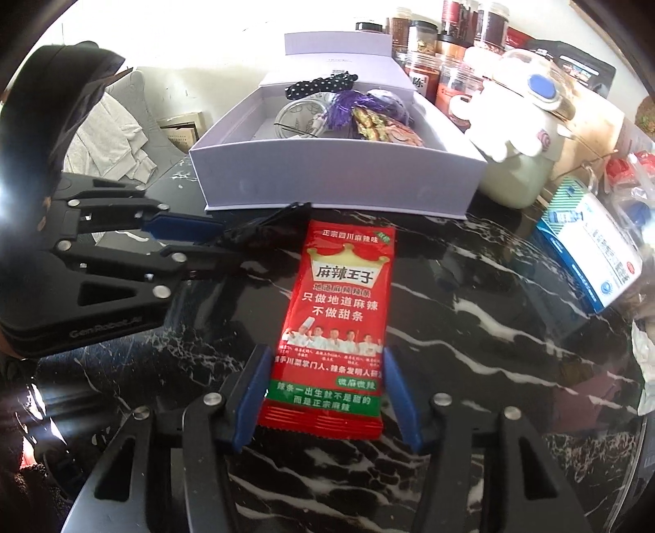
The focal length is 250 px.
> Distance from the red snack packet at 339,303 to the open white box at 327,176?
~95 millimeters
> Distance from pixel 341,151 to the black marble table at 470,328?
~142 millimeters
> Distance from pixel 355,249 to pixel 324,67?
~362 millimeters
> Distance from pixel 493,167 to pixel 238,208?
~230 millimeters
> Distance from pixel 481,324 to pixel 456,146?
~162 millimeters
> Between the black marble table at 470,328 and the open white box at 327,176, how much farther out is the latter?
Around 32 millimeters deeper.
> What's the camera depth reading for the red snack packet at 339,303?
Somewhere near 136 millimeters.
